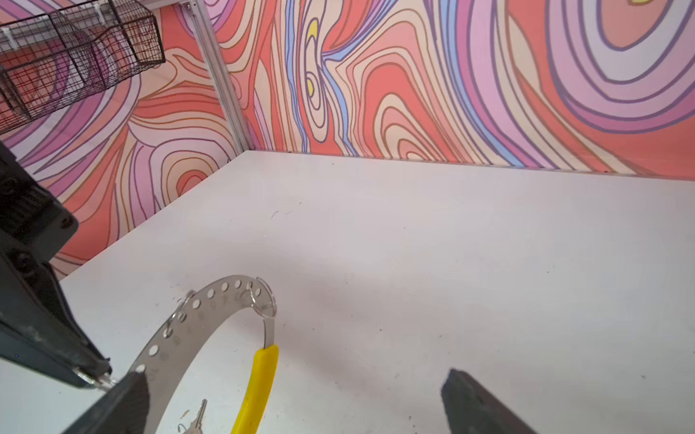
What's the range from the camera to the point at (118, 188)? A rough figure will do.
around 63cm
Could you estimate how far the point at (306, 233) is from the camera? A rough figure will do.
around 49cm
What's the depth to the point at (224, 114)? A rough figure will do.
around 82cm
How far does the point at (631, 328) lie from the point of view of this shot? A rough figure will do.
around 31cm
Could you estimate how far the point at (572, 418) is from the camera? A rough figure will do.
around 26cm
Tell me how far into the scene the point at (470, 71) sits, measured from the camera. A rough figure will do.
around 52cm
